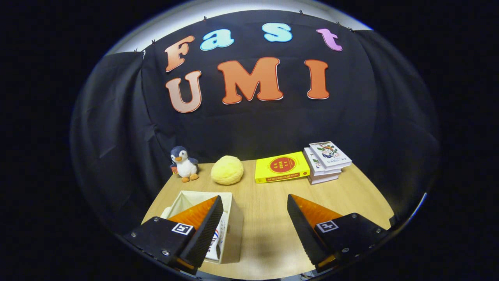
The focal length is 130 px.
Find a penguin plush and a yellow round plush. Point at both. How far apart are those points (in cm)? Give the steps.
Penguin plush: at (186, 163), depth ≈ 64.4 cm
Yellow round plush: at (227, 170), depth ≈ 55.9 cm
Difference in the image plane ≈ 26.4 cm
Depth difference = 64.4 - 55.9 = 8.5 cm
Distance = sqrt(difference in the image plane^2 + depth difference^2) = sqrt(26.4^2 + 8.5^2) = 27.7 cm
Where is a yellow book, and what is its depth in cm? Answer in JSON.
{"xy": [283, 167], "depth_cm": 60.1}
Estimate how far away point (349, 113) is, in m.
0.679
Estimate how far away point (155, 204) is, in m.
0.456
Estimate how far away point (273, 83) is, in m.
0.645
